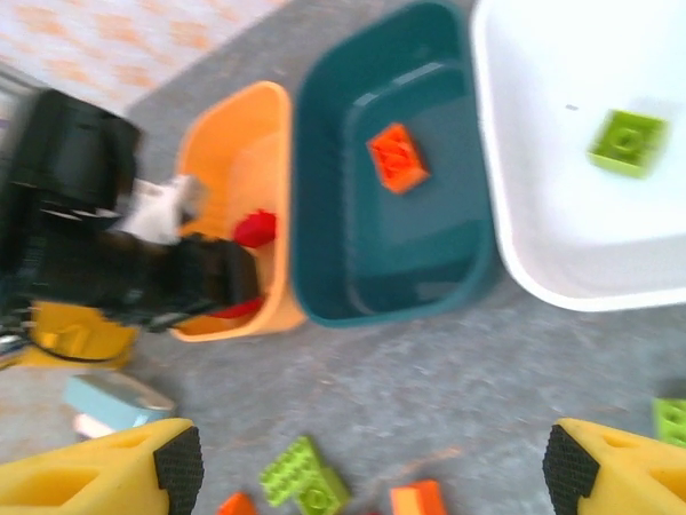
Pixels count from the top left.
The green lego at (625, 148), as compared with the teal tub at (380, 256), is found further to the right in the image.
Vertical direction of the green lego at (625, 148) from the teal tub at (380, 256) in the frame: up
